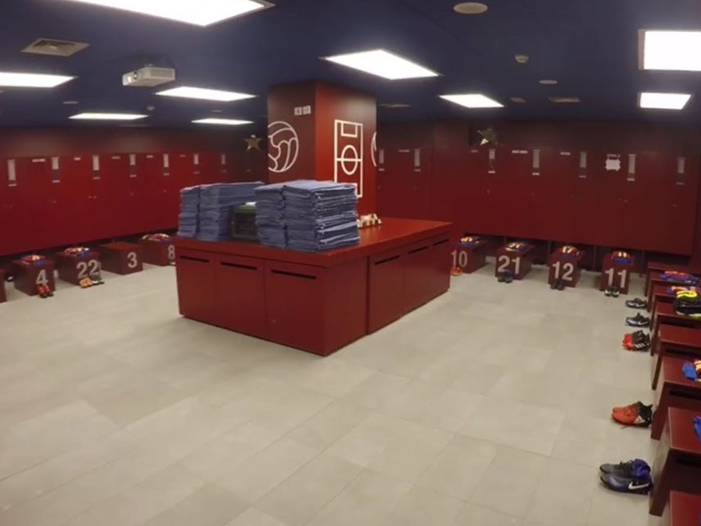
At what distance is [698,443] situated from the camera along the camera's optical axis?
272cm

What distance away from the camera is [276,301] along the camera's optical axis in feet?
17.5

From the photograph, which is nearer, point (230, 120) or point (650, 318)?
point (650, 318)

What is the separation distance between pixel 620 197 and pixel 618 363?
15.6 ft

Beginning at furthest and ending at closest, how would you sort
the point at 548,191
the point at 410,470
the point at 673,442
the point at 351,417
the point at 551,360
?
1. the point at 548,191
2. the point at 551,360
3. the point at 351,417
4. the point at 410,470
5. the point at 673,442

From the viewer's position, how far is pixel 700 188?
8.35 m

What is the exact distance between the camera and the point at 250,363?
195 inches

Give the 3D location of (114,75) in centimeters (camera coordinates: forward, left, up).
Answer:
(490, 214, 169)

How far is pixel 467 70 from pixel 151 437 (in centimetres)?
398

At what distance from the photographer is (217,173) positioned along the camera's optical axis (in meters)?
12.1

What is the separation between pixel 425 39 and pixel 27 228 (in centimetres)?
790

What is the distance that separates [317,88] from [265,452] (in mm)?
3889

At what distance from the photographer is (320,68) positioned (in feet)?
16.5

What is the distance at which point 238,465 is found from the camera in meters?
3.35

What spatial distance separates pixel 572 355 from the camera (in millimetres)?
5216

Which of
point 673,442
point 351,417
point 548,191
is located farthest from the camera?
point 548,191

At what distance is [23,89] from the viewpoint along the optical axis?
5231 mm

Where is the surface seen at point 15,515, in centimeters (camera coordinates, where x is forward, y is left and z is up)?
(290, 181, -136)

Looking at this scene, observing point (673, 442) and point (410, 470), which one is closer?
point (673, 442)

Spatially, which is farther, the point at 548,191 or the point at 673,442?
the point at 548,191

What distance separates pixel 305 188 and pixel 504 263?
4587 millimetres

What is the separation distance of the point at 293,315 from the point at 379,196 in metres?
5.88

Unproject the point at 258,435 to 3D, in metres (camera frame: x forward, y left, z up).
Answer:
(3.70, 0.63, -1.18)
